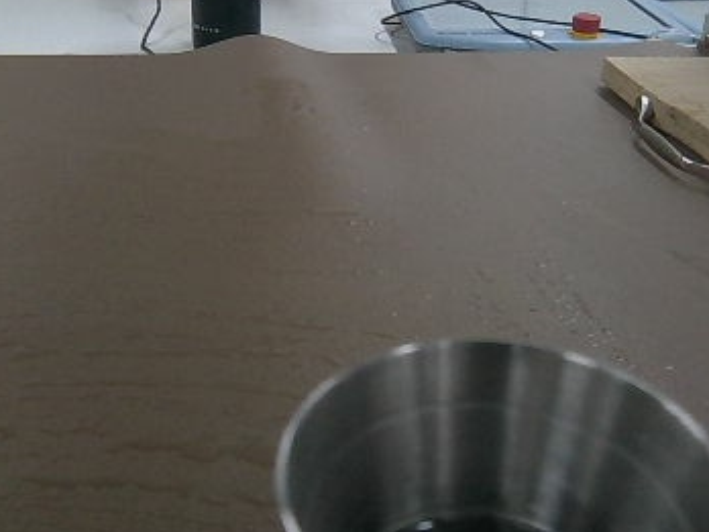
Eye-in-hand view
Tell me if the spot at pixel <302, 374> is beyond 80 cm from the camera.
No

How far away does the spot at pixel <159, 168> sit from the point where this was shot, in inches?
About 17.6 in

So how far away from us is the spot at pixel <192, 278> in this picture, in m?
About 0.361 m

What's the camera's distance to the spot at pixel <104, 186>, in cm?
About 42.7 cm

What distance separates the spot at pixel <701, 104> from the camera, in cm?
About 50.8 cm

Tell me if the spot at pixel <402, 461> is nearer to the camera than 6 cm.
No

